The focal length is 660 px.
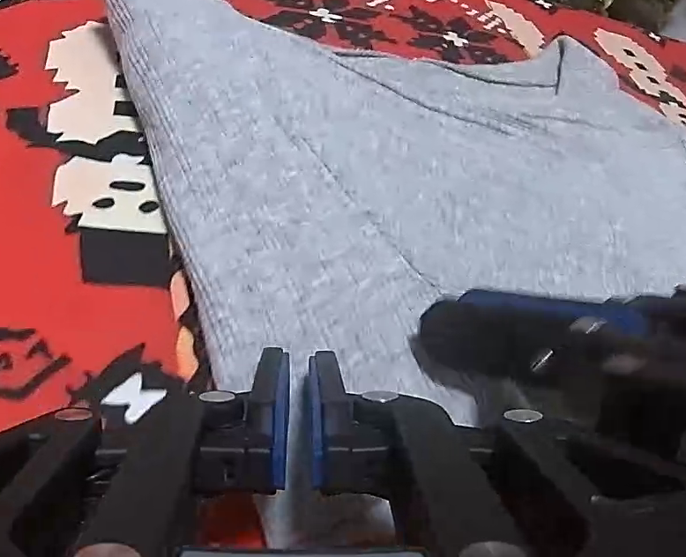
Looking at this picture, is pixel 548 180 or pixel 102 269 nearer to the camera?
pixel 102 269

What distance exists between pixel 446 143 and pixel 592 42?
0.261 metres

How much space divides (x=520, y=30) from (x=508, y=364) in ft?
1.034

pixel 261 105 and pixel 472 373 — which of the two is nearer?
pixel 472 373

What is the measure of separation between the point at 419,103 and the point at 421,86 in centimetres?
1.3

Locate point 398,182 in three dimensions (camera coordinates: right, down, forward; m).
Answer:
(0.019, -0.033, 0.227)

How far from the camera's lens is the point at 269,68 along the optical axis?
23.6 centimetres

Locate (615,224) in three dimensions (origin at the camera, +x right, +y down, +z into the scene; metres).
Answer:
(0.118, -0.022, 0.266)

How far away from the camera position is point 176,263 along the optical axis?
195 mm

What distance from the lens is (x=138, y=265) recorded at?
18.9cm

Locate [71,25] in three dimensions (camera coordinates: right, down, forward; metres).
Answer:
(-0.118, -0.109, 0.252)

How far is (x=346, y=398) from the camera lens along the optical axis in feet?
0.398

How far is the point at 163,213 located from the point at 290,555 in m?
0.159

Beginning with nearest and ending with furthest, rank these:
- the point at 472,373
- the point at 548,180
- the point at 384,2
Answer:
1. the point at 472,373
2. the point at 548,180
3. the point at 384,2

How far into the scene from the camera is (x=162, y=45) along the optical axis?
0.747 ft

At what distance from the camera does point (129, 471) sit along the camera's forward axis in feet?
0.263

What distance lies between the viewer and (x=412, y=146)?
244mm

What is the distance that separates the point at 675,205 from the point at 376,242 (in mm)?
188

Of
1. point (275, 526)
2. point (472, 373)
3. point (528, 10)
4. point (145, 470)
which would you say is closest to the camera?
point (145, 470)

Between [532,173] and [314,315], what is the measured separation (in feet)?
0.425

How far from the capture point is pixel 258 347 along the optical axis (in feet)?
0.564

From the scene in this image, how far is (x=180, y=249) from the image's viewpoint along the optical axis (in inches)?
7.47

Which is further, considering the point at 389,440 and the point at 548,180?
the point at 548,180
